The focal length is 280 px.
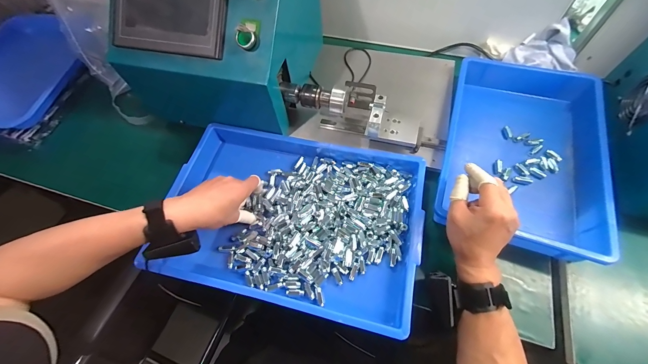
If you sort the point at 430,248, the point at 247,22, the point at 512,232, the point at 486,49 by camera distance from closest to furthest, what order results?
the point at 512,232 → the point at 247,22 → the point at 430,248 → the point at 486,49

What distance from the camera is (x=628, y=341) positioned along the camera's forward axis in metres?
0.39

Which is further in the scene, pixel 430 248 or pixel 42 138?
pixel 42 138

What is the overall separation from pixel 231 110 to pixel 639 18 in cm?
79.0

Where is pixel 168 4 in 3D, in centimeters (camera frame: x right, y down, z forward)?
(-24.4, -28.0, 44.2)

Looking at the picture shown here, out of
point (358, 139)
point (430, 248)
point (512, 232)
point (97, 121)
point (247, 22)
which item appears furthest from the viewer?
point (97, 121)

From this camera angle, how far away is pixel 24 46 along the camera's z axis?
0.79 metres

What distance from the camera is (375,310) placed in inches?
16.83

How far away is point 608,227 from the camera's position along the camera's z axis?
0.40 meters

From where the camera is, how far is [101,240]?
0.34 meters

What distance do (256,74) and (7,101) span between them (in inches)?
33.95

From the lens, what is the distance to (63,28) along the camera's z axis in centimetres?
66.4

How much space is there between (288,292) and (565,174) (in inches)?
20.63

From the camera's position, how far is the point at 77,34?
0.69 meters

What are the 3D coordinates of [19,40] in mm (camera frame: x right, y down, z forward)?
(-844, -393, 778)

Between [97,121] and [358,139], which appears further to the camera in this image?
[97,121]

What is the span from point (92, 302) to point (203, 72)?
508 mm

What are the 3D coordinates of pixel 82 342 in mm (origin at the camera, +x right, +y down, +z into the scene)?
(-465, 310, 542)

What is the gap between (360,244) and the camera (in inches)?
18.03

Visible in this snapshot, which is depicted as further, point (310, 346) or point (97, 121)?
point (97, 121)

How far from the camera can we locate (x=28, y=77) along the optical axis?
81.0 centimetres

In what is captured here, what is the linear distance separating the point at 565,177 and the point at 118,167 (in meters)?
1.03

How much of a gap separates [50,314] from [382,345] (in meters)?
0.63
